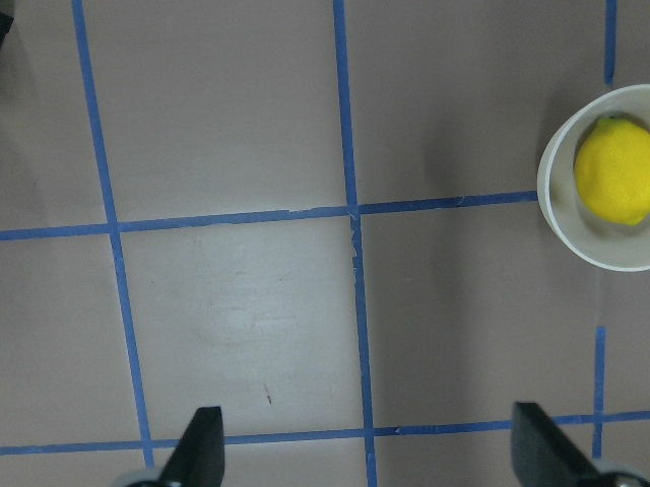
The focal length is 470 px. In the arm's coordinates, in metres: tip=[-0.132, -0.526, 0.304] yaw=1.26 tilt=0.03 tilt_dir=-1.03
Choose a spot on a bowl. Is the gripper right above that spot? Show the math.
Bowl: at (569, 244)
Where the gripper would land: (348, 260)
Gap right in the image ≈ 0.181 m
Gap up in the image ≈ 0.023 m
Image right, in the arm's axes = (cos(yaw), sin(yaw)) = (cos(1.26), sin(1.26)) = (0.306, 0.952)
Image up, in the arm's axes = (-sin(yaw), cos(yaw)) = (-0.952, 0.306)
Move = gap right × image right + gap up × image up = 0.181 × (0.306, 0.952) + 0.023 × (-0.952, 0.306) = (0.033, 0.179) m
New position = tip + move = (-0.132, -0.526) + (0.033, 0.179) = (-0.099, -0.347) m
Distance to move = √(0.033² + 0.179²) = 0.182 m
Lined up (within 0.02 m)? 0.182 ≥ 0.02, so no
